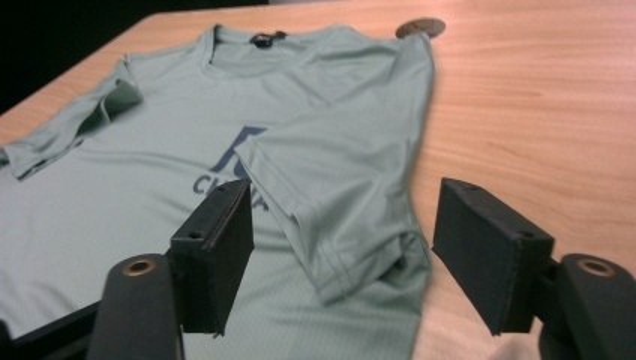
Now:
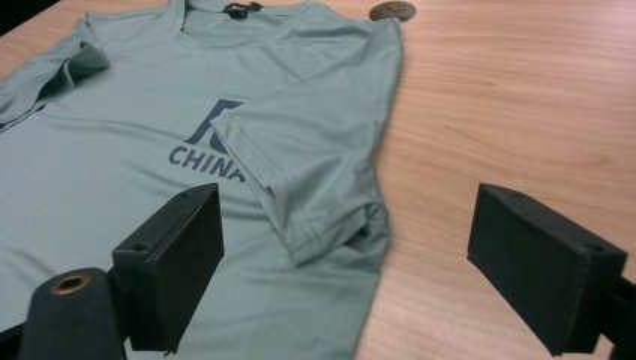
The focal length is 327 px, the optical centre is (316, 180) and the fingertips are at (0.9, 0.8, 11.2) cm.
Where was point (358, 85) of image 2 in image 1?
[387, 104]
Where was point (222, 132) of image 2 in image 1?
[246, 159]
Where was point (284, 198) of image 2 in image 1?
[309, 228]
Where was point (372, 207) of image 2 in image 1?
[408, 236]
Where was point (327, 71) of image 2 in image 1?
[354, 92]
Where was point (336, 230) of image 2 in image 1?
[368, 262]
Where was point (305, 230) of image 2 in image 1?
[333, 263]
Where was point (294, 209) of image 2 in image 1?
[321, 239]
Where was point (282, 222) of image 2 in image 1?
[308, 254]
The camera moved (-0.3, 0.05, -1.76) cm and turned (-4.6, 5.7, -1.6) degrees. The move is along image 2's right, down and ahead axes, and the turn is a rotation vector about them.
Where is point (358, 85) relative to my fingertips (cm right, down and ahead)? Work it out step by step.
Same point in image 1: (387, 104)
Lens distortion: small
Corrected for the turn = (387, 104) rotated by (4.6, -5.7, 1.6) degrees = (357, 79)
Disparity in y = 79 - 85 = -6 px, too small to triangulate
Estimated depth ≈ 27.8 cm
Right of the camera = (x - centre x) · depth / focal length = (358 - 316) · 27.8 / 327 = 3.6 cm
Down from the camera = (y - centre y) · depth / focal length = (85 - 180) · 27.8 / 327 = -8.1 cm
From the fingertips = (right, down, depth) - fingertips = (3.6, -8.1, 27.8) - (0.9, 0.8, 11.2) = (2.7, -8.9, 16.6) cm
Between the fingers? no
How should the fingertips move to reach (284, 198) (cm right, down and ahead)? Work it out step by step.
Same point in image 1: (309, 228)
Lens distortion: small
Corrected for the turn = (309, 228) rotated by (4.6, -5.7, 1.6) degrees = (275, 201)
Disparity in x = 275 - 284 = -9 px, too small to triangulate
Estimated depth ≈ 20.3 cm
Right of the camera = (x - centre x) · depth / focal length = (284 - 316) · 20.3 / 327 = -2.0 cm
Down from the camera = (y - centre y) · depth / focal length = (198 - 180) · 20.3 / 327 = 1.1 cm
From the fingertips = (right, down, depth) - fingertips = (-2.0, 1.1, 20.3) - (0.9, 0.8, 11.2) = (-2.9, 0.3, 9.1) cm
Between the fingers? no
